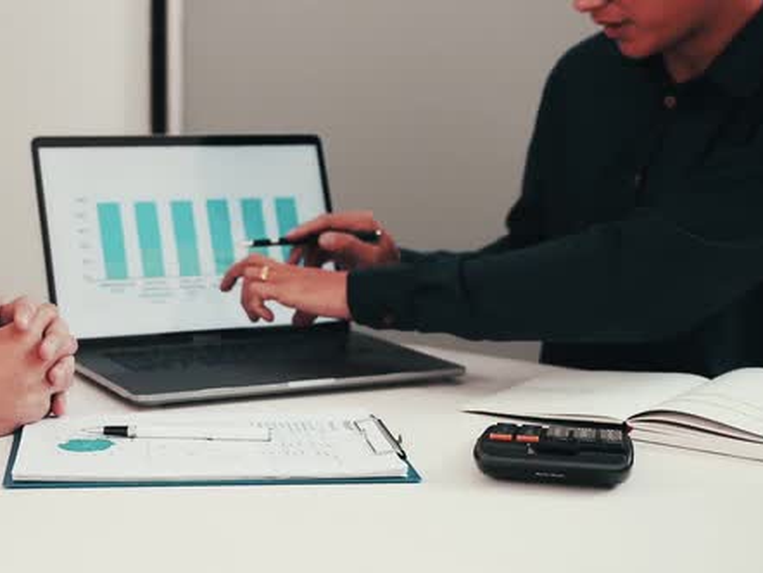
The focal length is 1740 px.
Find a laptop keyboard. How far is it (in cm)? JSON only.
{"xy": [218, 354], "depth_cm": 170.8}
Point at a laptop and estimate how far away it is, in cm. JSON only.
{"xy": [180, 259], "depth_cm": 179.4}
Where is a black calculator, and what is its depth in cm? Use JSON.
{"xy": [556, 453], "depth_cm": 132.1}
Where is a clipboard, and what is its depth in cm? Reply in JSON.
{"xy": [365, 427], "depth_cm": 141.3}
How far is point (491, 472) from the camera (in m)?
1.314
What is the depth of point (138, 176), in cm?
179.8
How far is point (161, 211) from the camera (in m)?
1.797
